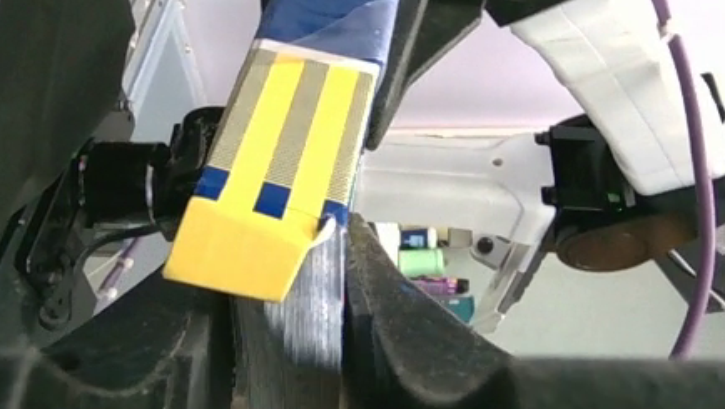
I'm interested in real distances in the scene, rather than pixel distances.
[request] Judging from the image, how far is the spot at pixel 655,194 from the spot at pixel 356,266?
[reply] ~0.374 m
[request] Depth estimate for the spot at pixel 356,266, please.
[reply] ~0.110 m
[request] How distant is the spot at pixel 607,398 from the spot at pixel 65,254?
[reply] ~0.509 m
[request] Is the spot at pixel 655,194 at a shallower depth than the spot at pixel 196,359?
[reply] no
